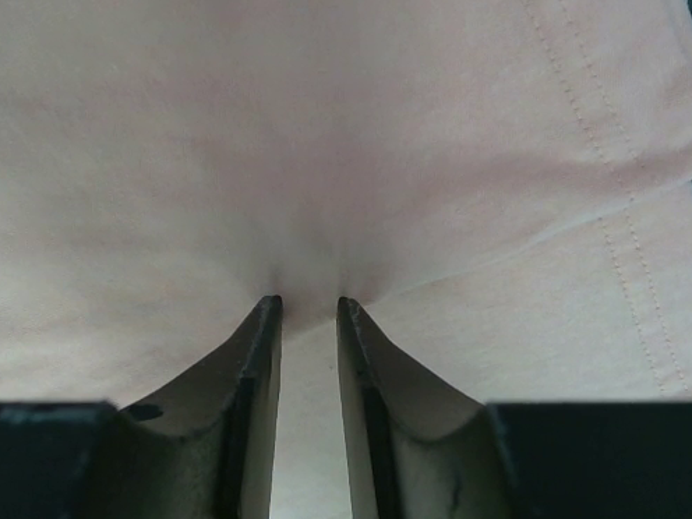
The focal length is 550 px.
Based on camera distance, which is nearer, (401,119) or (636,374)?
(401,119)

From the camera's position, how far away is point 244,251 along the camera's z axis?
0.475 ft

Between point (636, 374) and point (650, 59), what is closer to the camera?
point (650, 59)

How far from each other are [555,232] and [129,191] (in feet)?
0.364

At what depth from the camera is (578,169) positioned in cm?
13.8

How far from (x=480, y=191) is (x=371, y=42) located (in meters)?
0.045

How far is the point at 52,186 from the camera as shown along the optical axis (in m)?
0.132

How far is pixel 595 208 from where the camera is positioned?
0.143m

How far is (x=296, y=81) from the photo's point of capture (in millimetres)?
125

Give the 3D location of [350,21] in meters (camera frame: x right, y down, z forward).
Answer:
(0.001, -0.053, 0.120)

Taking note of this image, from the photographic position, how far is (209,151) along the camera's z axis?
0.132 meters

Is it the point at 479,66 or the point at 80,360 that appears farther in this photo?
the point at 80,360

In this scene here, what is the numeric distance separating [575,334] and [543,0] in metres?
0.093

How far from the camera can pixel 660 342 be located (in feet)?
0.556

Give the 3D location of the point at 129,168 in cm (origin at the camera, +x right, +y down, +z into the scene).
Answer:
(-5.4, -2.3, 13.2)

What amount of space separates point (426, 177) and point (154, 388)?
10.2 cm

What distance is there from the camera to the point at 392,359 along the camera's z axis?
0.102m

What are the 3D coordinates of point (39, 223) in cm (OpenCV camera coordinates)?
(-7.9, -0.9, 13.6)

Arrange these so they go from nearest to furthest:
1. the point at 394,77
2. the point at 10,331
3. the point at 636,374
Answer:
the point at 394,77, the point at 10,331, the point at 636,374

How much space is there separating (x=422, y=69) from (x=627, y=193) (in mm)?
62

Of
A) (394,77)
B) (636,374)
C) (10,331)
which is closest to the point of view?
(394,77)

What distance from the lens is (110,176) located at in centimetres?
13.2

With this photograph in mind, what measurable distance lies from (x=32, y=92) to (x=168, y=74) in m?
0.032
